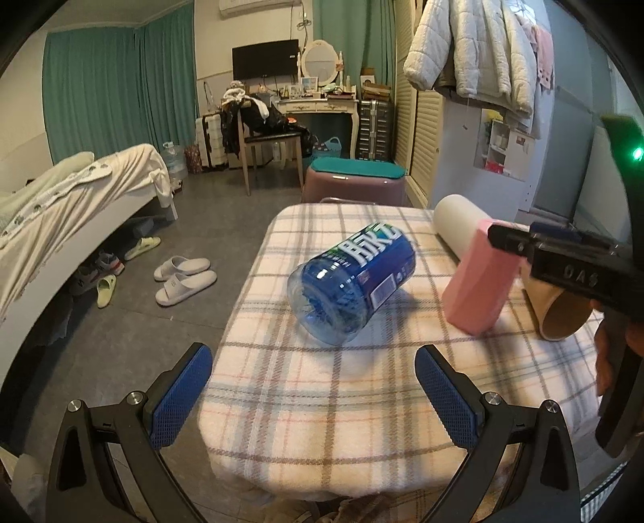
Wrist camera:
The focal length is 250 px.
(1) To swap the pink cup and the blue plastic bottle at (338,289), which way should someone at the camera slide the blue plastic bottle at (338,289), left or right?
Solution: right
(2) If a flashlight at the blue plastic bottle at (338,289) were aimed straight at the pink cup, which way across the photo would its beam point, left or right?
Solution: right
